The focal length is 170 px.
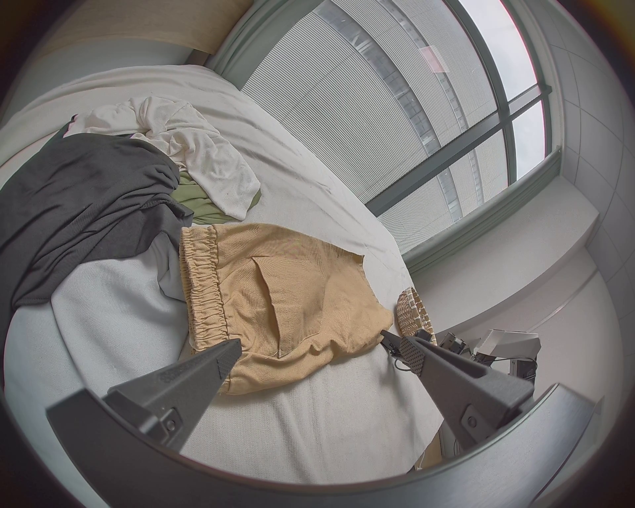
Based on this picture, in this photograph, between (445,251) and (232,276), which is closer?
(232,276)

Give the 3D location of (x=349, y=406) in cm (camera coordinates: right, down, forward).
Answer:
(5.6, 25.9, 22.7)

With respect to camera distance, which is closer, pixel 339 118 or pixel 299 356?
pixel 299 356

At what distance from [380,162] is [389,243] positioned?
63.1 centimetres

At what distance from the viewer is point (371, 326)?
348 millimetres

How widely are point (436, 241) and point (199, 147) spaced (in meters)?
1.94

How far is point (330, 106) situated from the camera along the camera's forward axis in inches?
34.44

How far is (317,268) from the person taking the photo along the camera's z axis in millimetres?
305

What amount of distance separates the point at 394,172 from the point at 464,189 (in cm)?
72.2

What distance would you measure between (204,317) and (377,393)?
372mm

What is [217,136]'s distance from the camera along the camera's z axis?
251 mm

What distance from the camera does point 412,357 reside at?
79 mm

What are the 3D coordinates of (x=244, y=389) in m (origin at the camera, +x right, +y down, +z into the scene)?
(-0.067, 0.126, 0.127)

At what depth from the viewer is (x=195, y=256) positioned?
133mm

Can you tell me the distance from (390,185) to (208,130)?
4.648ft

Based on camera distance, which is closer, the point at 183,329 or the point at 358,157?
the point at 183,329

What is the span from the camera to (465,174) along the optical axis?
3.663 feet

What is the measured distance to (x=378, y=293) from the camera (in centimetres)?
55.0

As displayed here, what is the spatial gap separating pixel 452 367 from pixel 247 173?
379 millimetres

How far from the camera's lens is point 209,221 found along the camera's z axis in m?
0.23

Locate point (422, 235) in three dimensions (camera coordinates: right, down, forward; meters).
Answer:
(1.096, -0.191, 1.604)

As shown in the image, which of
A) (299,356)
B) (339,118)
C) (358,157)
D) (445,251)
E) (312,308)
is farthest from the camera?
(445,251)

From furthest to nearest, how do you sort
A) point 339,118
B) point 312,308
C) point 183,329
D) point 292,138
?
1. point 339,118
2. point 292,138
3. point 312,308
4. point 183,329
